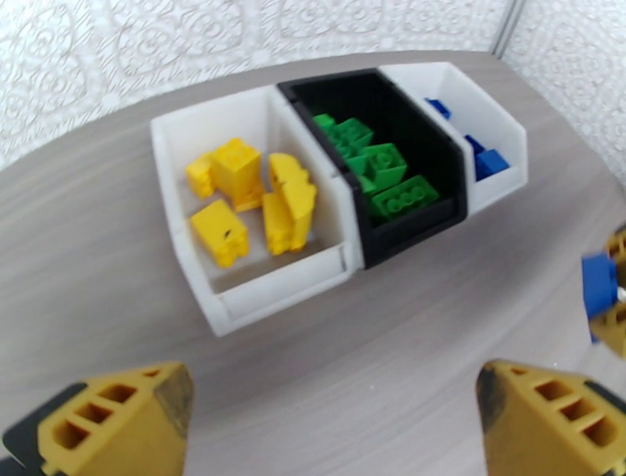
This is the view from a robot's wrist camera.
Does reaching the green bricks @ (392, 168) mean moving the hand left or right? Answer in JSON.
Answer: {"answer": "right"}
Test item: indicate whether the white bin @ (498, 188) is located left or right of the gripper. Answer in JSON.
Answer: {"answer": "right"}
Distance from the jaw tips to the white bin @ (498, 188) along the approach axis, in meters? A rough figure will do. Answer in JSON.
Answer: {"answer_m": 0.23}
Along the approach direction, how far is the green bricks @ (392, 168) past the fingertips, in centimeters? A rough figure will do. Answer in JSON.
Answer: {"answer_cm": 24}
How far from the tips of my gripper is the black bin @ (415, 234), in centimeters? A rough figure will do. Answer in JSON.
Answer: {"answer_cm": 19}
